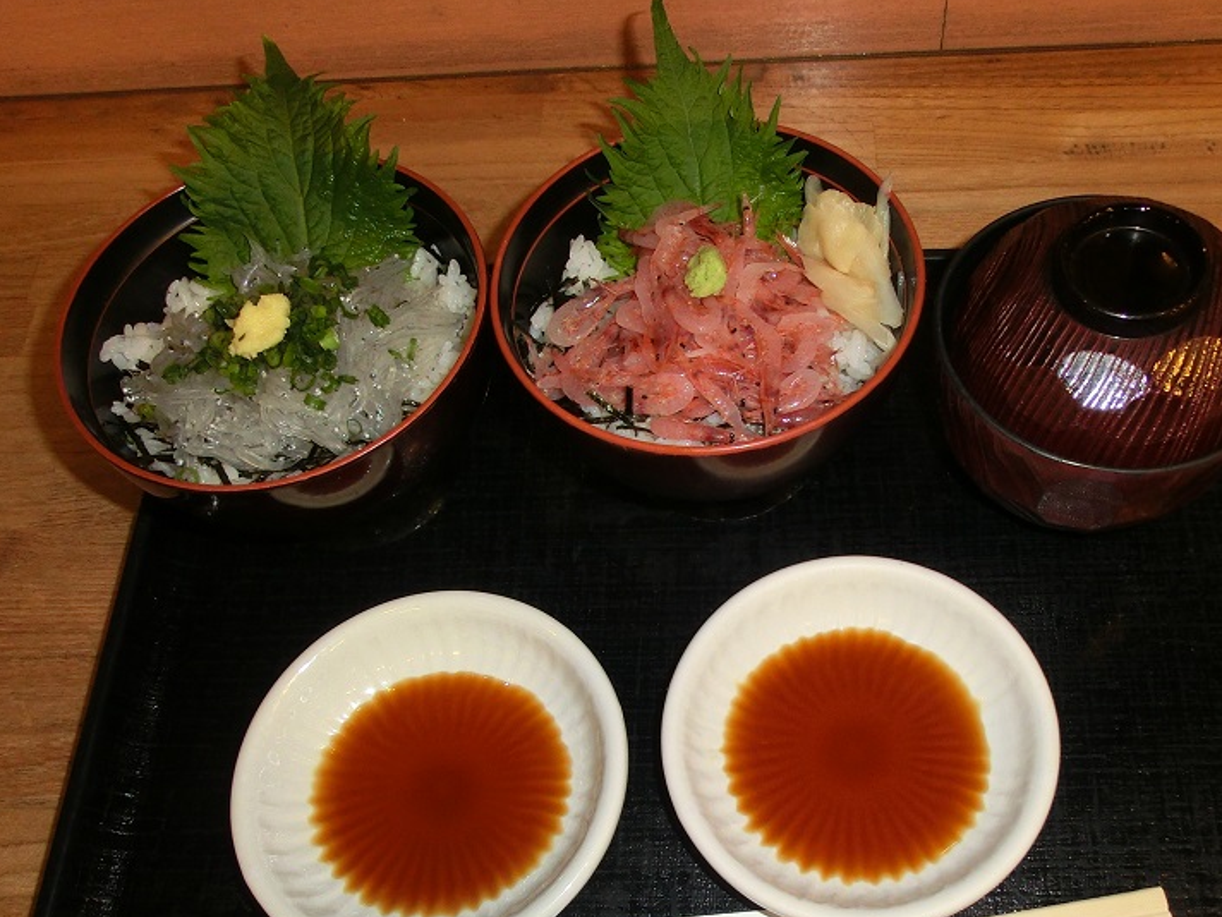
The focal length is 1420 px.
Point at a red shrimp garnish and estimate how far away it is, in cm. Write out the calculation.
Pixel: (697, 339)
Edges: (536, 352), (848, 325)
Apparent size = √((848 - 536)² + (352 - 325)²) = 313 px
Physical size ≈ 9.6 cm
Depth = focal length × physical size / apparent size = 1420 × 9.6 / 313 = 43.6 cm
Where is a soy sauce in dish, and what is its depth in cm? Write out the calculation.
Pixel: (857, 754)
Edges: (730, 710), (980, 799)
Apparent size = √((980 - 730)² + (799 - 710)²) = 265 px
Physical size ≈ 7.8 cm
Depth = focal length × physical size / apparent size = 1420 × 7.8 / 265 = 41.8 cm
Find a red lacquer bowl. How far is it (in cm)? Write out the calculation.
Pixel: (665, 461)
Edges: (493, 289), (877, 399)
Apparent size = √((877 - 493)² + (399 - 289)²) = 399 px
Physical size ≈ 12.2 cm
Depth = focal length × physical size / apparent size = 1420 × 12.2 / 399 = 43.4 cm
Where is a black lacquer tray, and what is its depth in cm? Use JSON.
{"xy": [1171, 785], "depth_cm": 41.8}
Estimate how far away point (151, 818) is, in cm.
42.4
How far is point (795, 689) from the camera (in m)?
0.427
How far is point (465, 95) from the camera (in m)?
0.591
